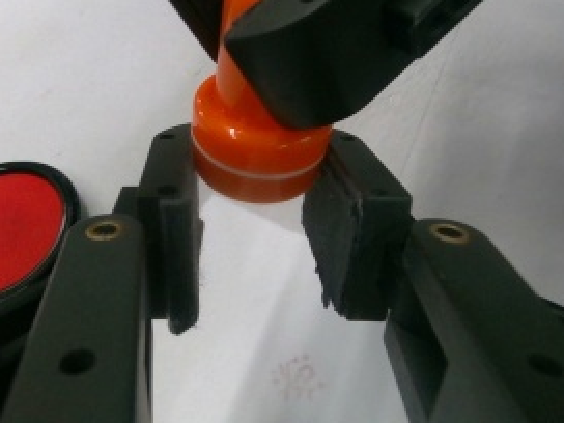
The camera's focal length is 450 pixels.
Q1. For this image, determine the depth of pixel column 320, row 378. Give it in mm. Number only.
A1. 150

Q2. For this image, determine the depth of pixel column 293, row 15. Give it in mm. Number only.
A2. 52

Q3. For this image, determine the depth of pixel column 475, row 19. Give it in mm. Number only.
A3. 244

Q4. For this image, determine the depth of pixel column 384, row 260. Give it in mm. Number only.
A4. 86

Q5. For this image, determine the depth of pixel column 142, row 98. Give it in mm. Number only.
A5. 218

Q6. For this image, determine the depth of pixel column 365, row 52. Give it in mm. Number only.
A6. 65

